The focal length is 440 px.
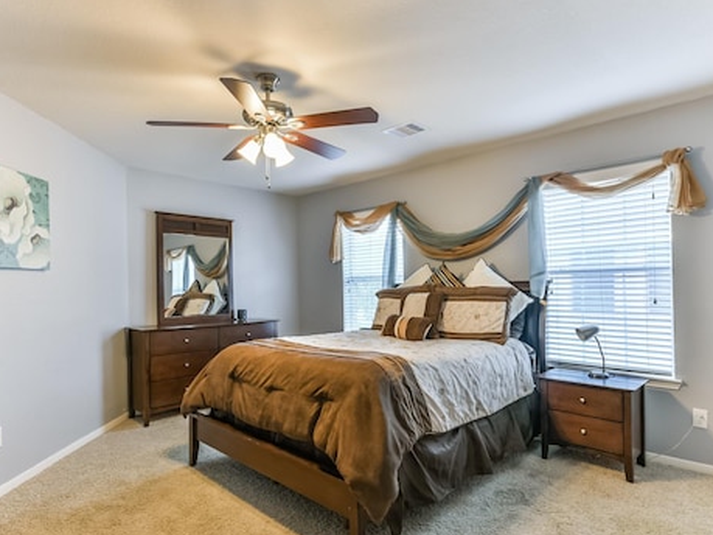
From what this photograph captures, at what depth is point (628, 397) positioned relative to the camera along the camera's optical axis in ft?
9.14

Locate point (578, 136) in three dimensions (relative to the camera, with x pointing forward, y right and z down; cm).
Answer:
(352, 169, -100)

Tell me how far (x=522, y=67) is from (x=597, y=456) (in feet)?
8.49

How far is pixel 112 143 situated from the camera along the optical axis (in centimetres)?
353

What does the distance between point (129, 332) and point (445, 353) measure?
296cm

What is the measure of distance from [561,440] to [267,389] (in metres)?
2.04

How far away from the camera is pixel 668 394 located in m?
3.07

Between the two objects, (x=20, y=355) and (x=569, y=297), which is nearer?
(x=20, y=355)

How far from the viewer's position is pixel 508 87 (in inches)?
109

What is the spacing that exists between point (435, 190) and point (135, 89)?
2791 millimetres

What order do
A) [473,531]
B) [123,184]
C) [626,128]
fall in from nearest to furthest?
[473,531], [626,128], [123,184]

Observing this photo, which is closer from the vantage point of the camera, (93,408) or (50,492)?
(50,492)

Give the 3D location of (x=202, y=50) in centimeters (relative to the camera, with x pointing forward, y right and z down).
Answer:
(217, -77, -107)

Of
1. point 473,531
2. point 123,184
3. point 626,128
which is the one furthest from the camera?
point 123,184

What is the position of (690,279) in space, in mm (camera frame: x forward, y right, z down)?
(3009, 2170, 82)

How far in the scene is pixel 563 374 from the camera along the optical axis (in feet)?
10.7

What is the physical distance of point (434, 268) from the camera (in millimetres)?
4364

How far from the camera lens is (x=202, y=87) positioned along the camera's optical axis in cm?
259

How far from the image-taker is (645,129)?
10.5ft

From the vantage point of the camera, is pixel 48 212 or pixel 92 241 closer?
pixel 48 212

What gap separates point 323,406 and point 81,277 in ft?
7.97

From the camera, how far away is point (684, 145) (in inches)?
120

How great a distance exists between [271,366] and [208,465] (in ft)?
3.37
